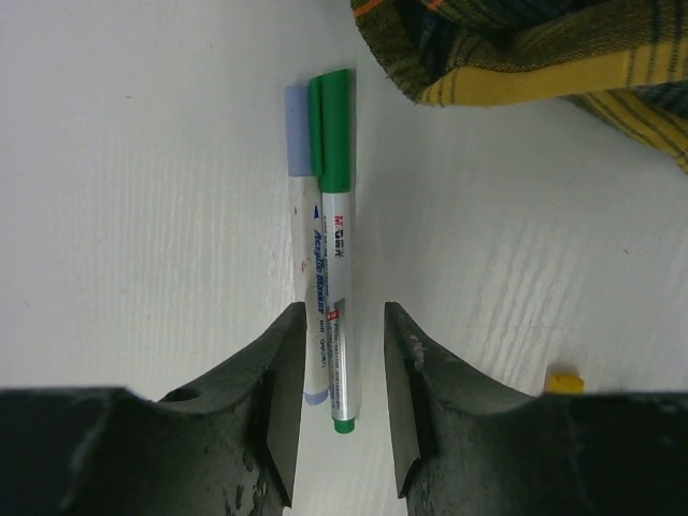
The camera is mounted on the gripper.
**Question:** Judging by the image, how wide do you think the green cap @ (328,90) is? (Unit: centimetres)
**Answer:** I'd put it at 1.4 centimetres.

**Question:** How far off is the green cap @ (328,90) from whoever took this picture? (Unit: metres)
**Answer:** 0.138 metres, roughly.

